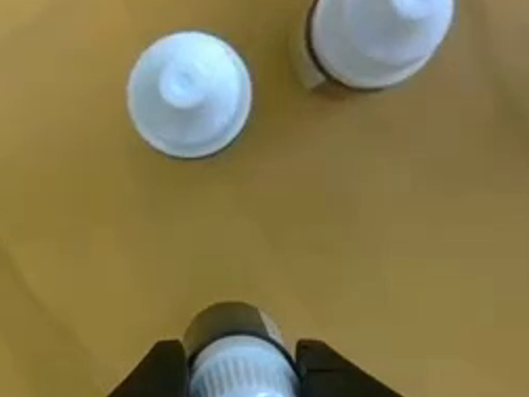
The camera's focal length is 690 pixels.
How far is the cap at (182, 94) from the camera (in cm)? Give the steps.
Actual size ≈ 1.6 cm
Opposite edges: (129, 94), (250, 94)
Apparent size = 250 - 129 = 121 px
Distance from the camera = focal length × actual size / apparent size = 690 × 1.6 / 121 = 9.1 cm
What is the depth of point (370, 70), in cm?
9.2
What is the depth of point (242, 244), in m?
0.135
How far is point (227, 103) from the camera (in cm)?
8.8
